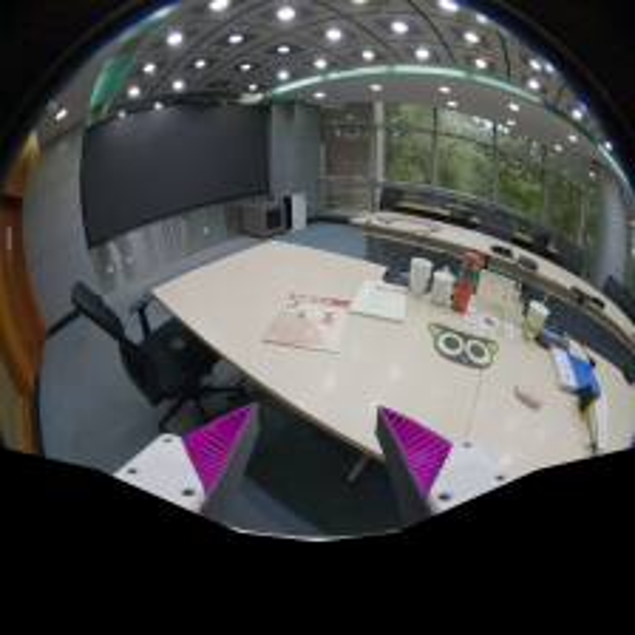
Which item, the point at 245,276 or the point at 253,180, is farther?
the point at 253,180

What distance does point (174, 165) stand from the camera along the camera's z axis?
2852 mm

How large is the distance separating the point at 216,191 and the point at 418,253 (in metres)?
3.492

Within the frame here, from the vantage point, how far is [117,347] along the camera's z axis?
1769 mm

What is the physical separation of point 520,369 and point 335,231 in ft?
14.838

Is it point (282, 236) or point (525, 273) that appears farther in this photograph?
point (282, 236)

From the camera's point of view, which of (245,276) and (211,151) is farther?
(211,151)

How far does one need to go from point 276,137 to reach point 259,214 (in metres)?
1.745

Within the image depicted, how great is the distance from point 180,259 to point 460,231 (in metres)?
4.117

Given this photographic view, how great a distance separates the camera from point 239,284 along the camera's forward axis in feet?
3.286

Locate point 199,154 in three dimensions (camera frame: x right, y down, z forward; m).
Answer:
(-1.959, -2.693, 3.093)

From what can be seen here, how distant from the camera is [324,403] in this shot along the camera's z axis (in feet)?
1.666

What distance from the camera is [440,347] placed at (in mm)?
656

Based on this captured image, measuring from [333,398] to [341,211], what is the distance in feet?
18.542

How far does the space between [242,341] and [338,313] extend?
0.319 meters

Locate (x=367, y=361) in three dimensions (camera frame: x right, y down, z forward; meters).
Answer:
(0.125, 0.114, 0.618)

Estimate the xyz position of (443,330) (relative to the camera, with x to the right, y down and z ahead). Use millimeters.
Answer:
(402, 43, 721)

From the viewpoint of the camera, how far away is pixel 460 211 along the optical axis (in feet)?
8.028

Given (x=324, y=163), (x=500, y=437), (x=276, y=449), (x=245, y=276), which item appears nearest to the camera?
(x=500, y=437)

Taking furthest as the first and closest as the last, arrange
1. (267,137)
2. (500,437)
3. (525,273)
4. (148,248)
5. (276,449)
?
(267,137)
(148,248)
(525,273)
(276,449)
(500,437)

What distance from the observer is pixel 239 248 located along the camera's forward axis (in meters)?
4.199

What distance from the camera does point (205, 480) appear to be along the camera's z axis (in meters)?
0.072

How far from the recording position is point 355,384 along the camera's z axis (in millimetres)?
556
